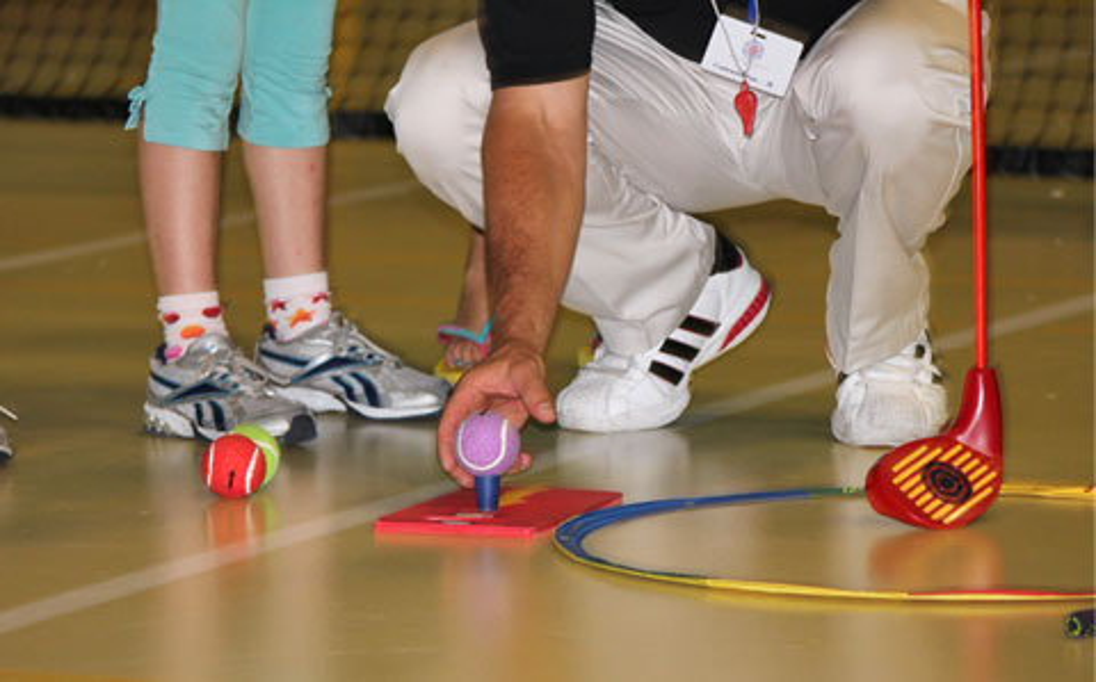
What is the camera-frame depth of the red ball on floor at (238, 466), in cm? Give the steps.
Edge pixels: (234, 433), (234, 499)
True span across the line of sight ≈ 7.6 cm
Apparent span = 499 - 433 = 66 px
Focal length ≈ 4270 px
Depth = focal length · true span / apparent span = 4270 · 7.6 / 66 = 491.7 cm
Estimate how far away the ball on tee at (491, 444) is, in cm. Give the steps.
Edge pixels: (455, 445), (520, 445)
True span across the line of sight ≈ 6.7 cm
Apparent span = 520 - 455 = 65 px
Depth = focal length · true span / apparent span = 4270 · 6.7 / 65 = 440.1 cm
